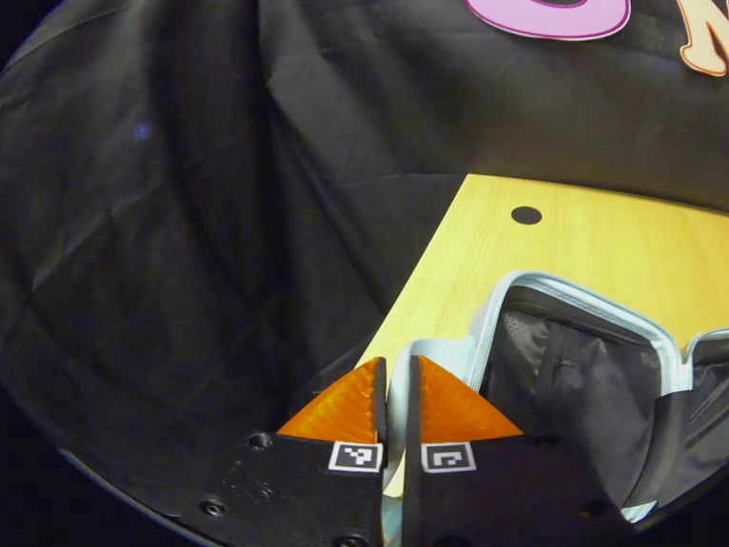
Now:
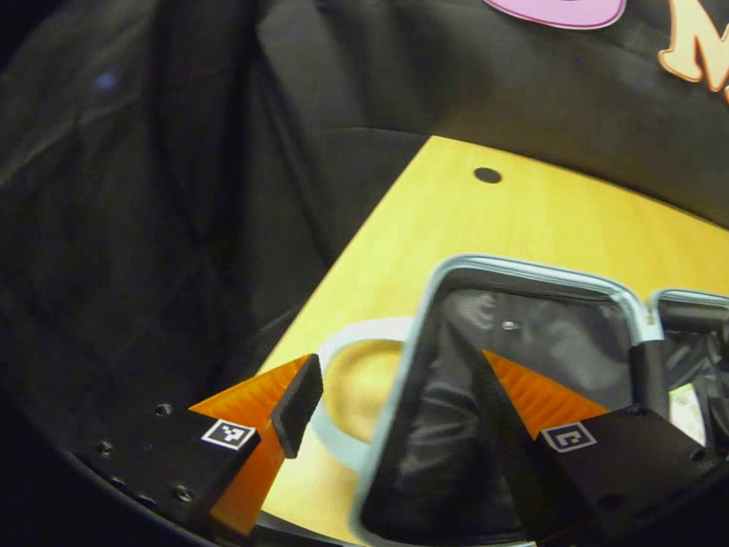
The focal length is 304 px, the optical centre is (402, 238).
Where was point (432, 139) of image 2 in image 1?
[468, 178]
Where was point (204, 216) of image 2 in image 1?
[253, 277]
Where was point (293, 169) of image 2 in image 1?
[336, 221]
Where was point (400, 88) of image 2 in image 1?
[425, 131]
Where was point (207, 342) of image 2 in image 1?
[270, 389]
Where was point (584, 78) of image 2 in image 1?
[610, 92]
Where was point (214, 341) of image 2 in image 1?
[277, 388]
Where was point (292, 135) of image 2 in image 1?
[329, 189]
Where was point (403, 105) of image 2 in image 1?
[432, 147]
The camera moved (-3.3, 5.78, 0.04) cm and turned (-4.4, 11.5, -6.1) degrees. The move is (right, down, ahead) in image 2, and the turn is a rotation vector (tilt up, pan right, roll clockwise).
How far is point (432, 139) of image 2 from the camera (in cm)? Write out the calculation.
Match in image 1: (468, 178)
Lens distortion: too large to triangulate
Depth by eye ≈ 60.2 cm
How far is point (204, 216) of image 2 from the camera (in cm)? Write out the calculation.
Match in image 1: (253, 277)
Lens distortion: too large to triangulate
Depth by eye ≈ 47.9 cm
